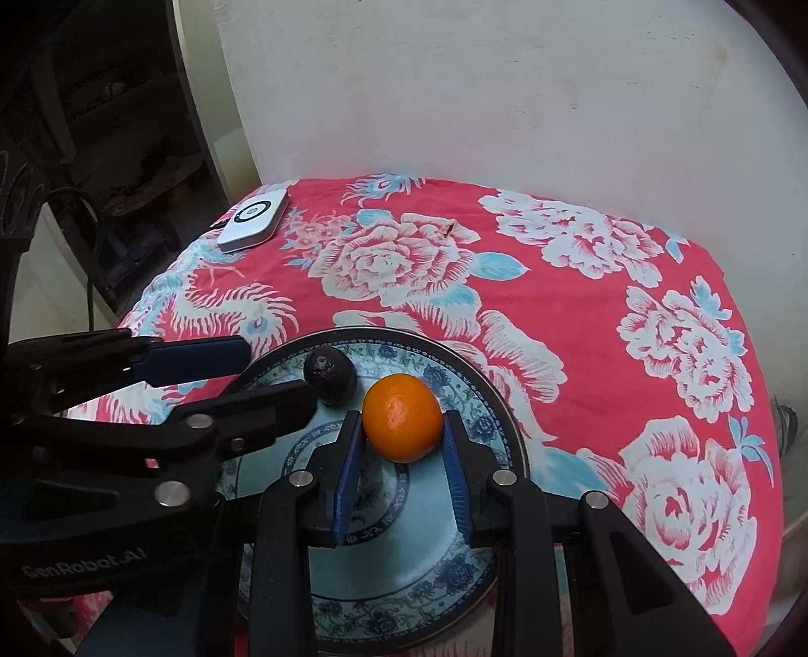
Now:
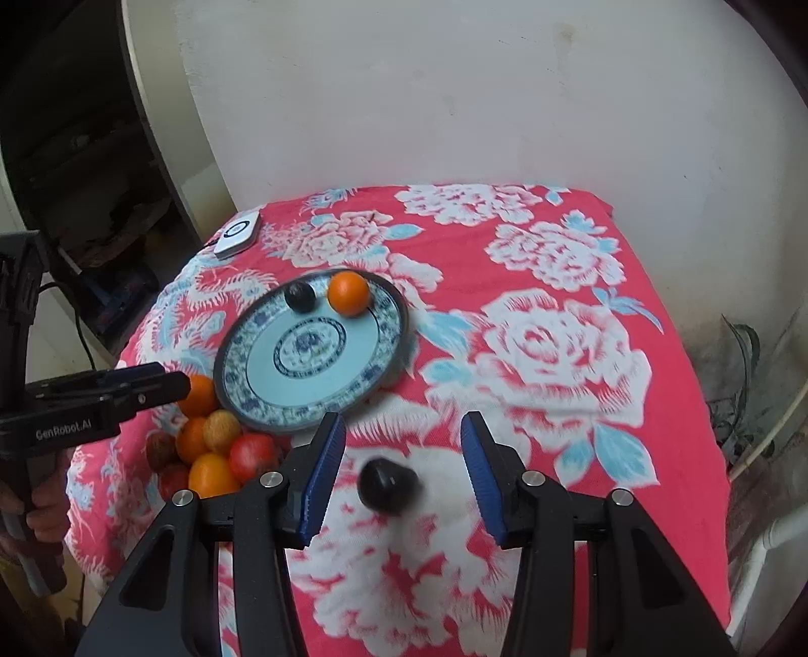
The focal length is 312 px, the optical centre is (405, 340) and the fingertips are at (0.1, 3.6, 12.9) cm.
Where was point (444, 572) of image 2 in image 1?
out of view
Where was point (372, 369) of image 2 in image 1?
[455, 564]
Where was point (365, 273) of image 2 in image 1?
[443, 349]
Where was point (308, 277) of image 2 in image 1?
[346, 342]
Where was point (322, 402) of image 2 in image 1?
[364, 604]
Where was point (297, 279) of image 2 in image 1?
[328, 335]
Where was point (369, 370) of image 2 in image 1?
[451, 565]
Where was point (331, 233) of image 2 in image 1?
[386, 244]
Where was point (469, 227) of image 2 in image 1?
[591, 280]
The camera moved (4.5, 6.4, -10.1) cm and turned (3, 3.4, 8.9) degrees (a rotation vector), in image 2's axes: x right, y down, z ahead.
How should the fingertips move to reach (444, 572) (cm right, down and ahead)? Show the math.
In image 1: out of view, so can't triangulate
Estimated depth ≈ 11.3 cm
Right of the camera ≈ 1.8 cm
Down from the camera ≈ 10.7 cm
Offset = (right, down, depth) - fingertips = (1.8, 10.7, 11.3) - (0.1, 3.6, 12.9) = (1.7, 7.1, -1.6) cm
Would the fingertips close on that exact spot? no
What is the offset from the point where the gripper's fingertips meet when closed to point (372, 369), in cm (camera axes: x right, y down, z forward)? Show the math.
In image 1: (455, 564)
Lens distortion: too large to triangulate
Estimated depth ≈ 18.6 cm
Right of the camera = (x - centre x) * depth / focal length = (372 - 405) * 18.6 / 312 = -2.0 cm
Down from the camera = (y - centre y) * depth / focal length = (369 - 340) * 18.6 / 312 = 1.7 cm
Offset = (right, down, depth) - fingertips = (-2.0, 1.7, 18.6) - (0.1, 3.6, 12.9) = (-2.1, -1.9, 5.7) cm
Would the fingertips close on that exact spot? no
